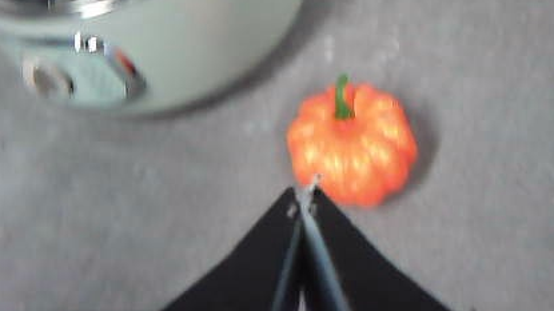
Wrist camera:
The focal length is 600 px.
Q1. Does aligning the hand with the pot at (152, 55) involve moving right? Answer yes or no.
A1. No.

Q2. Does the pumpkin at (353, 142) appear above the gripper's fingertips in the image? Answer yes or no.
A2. Yes.

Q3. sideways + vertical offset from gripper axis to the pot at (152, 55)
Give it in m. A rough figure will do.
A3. 0.10 m to the left; 0.05 m down.

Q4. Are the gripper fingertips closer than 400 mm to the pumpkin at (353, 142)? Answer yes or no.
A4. Yes.

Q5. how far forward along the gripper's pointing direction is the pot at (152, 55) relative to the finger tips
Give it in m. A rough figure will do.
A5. 0.26 m.

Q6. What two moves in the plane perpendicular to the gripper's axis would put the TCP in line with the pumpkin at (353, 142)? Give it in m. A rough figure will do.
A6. 0.03 m to the right; 0.09 m down.

